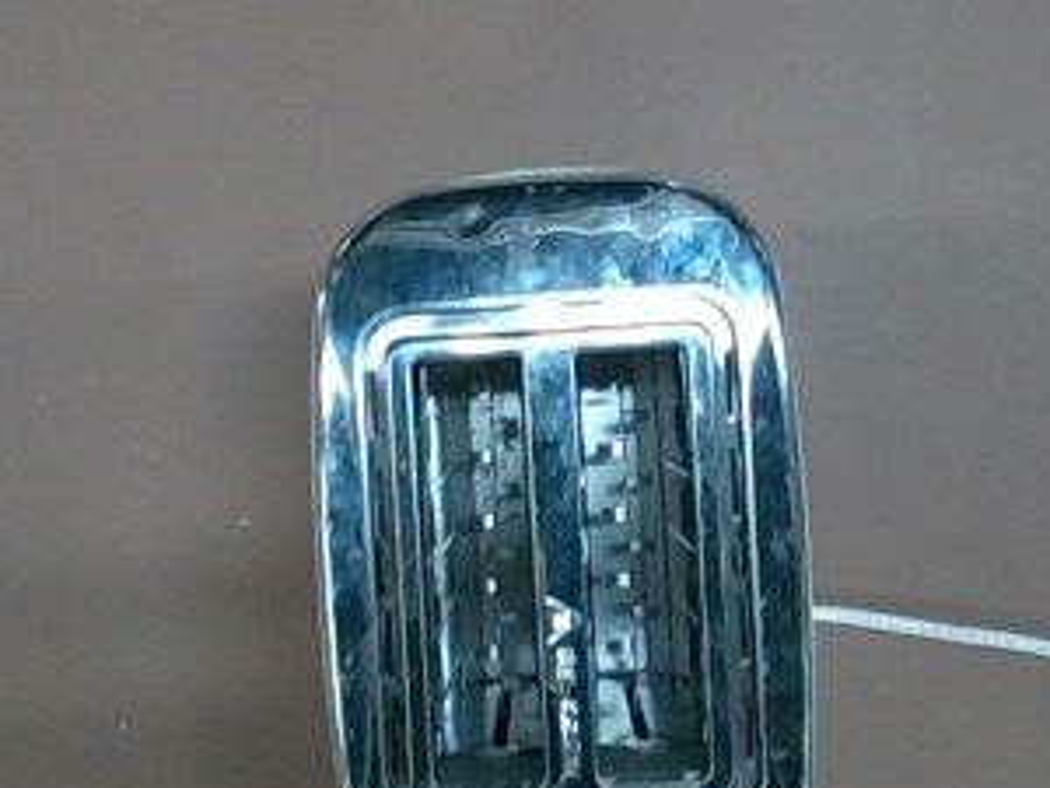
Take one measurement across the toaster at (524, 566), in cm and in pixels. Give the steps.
True size ≈ 15.4 cm
Edge pixels: (319, 578), (805, 552)
Size in the image = √((805 − 319)² + (578 − 552)²) = 487 px
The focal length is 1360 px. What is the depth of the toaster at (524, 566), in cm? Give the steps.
Distance = focal length × true size ÷ size in the image = 1360 × 15.4 ÷ 487 = 43.0 cm
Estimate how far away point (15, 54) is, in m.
0.622
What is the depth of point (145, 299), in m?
0.617
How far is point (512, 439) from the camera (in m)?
0.447
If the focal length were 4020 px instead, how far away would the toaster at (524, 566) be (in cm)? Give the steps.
Distance = focal length × true size ÷ size in the image = 4020 × 15.4 ÷ 487 = 127.1 cm
